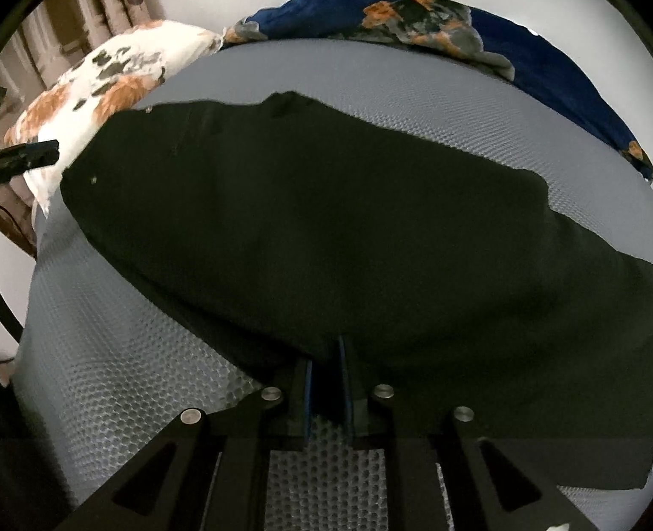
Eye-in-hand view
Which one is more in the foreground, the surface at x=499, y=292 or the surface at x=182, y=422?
the surface at x=182, y=422

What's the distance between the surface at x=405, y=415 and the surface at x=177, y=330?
14.5 cm

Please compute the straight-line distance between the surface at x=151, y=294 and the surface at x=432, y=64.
47.2 cm

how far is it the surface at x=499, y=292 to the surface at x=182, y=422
16.7 cm

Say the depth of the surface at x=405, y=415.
6.4 cm

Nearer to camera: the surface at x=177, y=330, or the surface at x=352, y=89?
the surface at x=177, y=330

